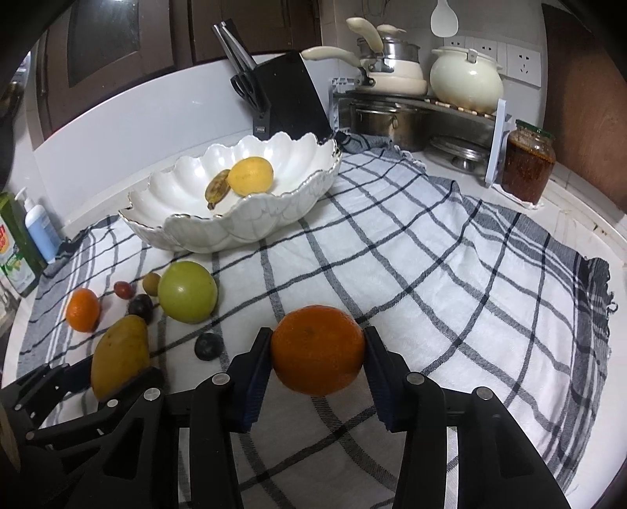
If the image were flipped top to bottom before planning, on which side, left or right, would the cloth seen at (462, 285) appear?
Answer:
right
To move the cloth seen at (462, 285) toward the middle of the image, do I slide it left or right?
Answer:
left
